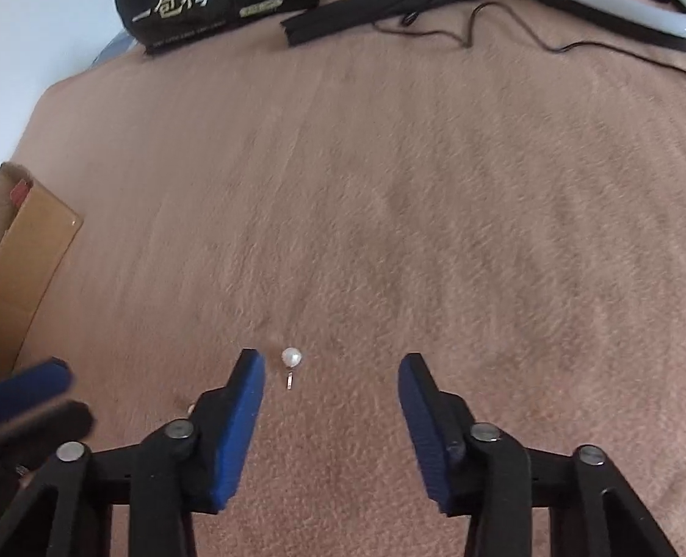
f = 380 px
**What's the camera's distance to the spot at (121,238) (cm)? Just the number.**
23

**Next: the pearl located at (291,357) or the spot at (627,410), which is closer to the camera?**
spot at (627,410)

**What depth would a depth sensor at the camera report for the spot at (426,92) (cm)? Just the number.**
20

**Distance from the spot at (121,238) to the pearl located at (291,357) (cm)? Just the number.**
16

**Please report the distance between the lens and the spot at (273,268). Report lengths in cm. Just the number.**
18

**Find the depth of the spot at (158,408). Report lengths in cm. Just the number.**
16

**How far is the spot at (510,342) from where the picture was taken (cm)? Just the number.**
13

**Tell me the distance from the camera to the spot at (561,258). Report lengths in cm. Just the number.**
14

